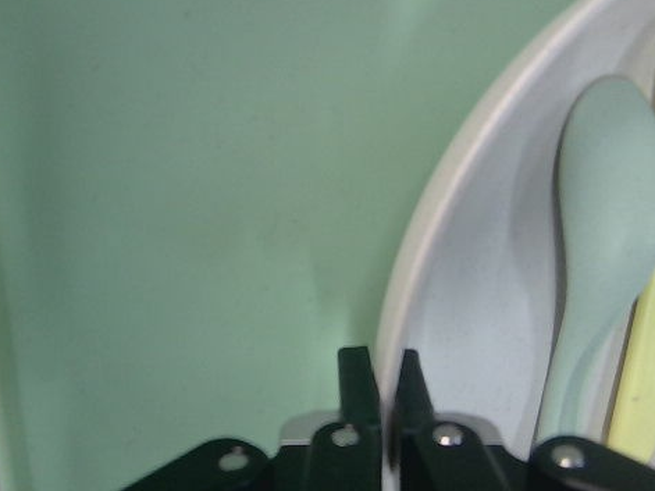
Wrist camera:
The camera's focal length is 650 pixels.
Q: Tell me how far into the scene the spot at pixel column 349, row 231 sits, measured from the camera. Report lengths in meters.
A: 0.182 meters
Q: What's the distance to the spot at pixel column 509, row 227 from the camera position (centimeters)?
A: 19.4 centimeters
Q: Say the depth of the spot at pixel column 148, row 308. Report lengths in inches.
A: 6.3 inches
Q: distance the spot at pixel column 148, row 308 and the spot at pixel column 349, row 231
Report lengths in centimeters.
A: 5.8 centimeters
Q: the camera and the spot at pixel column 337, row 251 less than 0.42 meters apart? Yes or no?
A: yes
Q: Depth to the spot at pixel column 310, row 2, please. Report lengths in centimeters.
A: 15.8 centimeters
